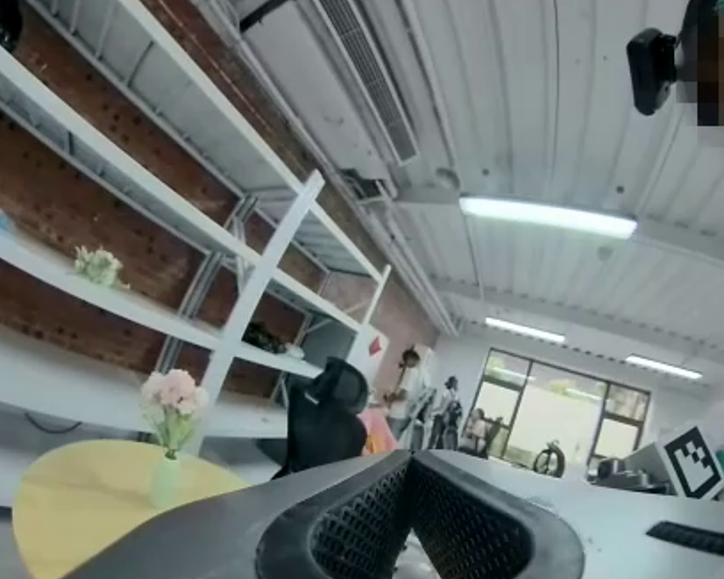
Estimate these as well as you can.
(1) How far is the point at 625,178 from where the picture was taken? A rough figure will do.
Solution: 1.2 metres.
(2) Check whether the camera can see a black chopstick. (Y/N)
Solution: N.
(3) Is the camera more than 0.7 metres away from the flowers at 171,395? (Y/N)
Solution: N.
